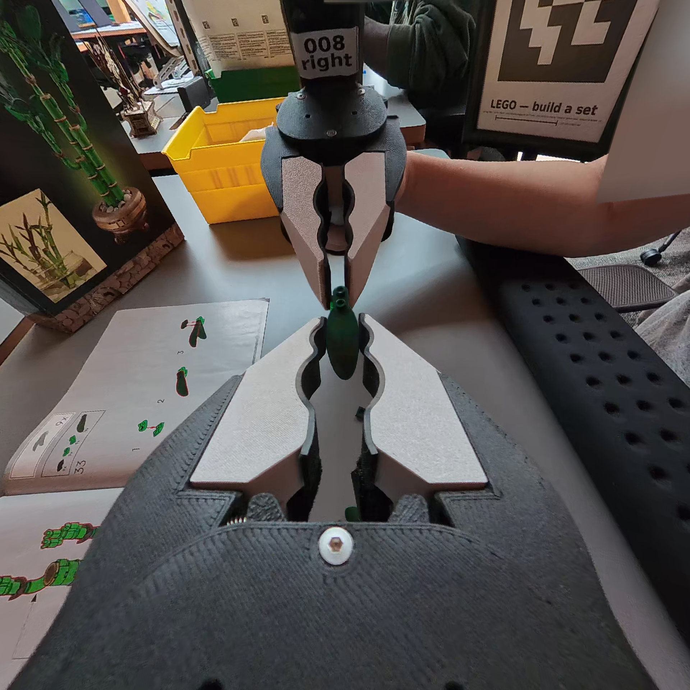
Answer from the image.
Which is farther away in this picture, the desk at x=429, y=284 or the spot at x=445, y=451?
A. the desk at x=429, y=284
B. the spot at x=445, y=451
A

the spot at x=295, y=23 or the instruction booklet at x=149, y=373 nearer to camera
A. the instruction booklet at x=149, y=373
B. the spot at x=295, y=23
B

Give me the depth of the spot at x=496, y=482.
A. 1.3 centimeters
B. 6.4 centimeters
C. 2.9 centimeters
B

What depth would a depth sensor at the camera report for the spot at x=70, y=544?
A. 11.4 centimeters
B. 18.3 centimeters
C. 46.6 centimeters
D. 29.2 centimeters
B

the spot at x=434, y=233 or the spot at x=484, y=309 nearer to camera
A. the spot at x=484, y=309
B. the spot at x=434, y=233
A

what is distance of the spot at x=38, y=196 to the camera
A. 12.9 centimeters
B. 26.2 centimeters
B

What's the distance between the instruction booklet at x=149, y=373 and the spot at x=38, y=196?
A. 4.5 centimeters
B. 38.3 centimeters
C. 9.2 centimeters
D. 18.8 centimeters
D

